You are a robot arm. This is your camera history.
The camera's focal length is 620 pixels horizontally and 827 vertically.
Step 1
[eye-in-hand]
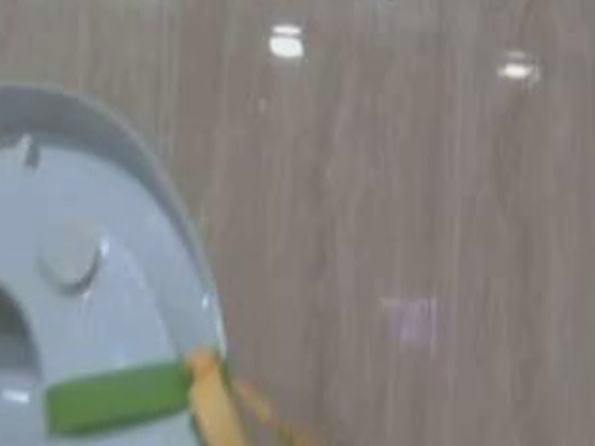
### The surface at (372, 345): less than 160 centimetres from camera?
Yes.

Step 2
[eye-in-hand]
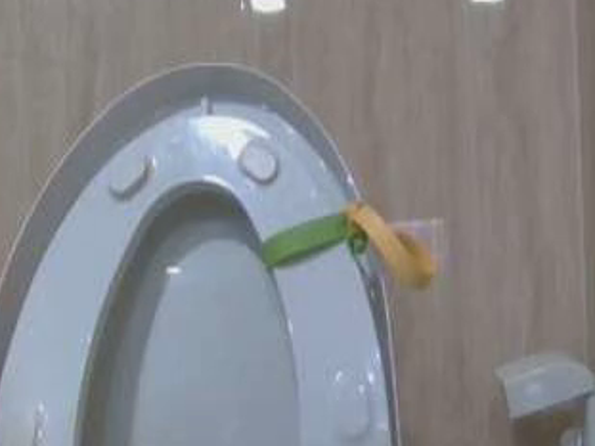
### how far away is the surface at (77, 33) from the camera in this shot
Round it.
I'd estimate 98 centimetres.

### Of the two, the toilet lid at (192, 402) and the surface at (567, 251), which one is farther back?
Looks like the surface at (567, 251).

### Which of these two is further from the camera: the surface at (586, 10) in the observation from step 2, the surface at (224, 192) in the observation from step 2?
My answer is the surface at (586, 10) in the observation from step 2.

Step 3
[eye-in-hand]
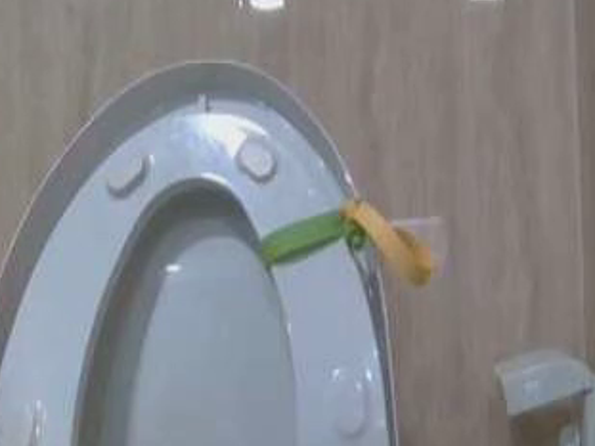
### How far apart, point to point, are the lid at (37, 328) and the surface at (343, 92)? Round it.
~49 centimetres

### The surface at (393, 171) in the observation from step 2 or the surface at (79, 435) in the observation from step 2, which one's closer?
The surface at (79, 435) in the observation from step 2 sits closer.

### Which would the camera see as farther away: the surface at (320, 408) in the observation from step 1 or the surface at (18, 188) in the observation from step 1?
The surface at (320, 408) in the observation from step 1 is more distant.

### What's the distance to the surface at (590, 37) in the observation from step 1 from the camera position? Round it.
Roughly 65 centimetres from the viewpoint.

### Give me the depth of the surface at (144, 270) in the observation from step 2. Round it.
It's roughly 65 centimetres from the lens.

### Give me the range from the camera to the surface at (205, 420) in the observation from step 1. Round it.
30 centimetres or so.

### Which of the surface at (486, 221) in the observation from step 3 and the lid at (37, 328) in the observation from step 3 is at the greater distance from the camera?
The surface at (486, 221) in the observation from step 3 is more distant.

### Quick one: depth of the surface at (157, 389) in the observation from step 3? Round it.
Estimated at 65 centimetres.

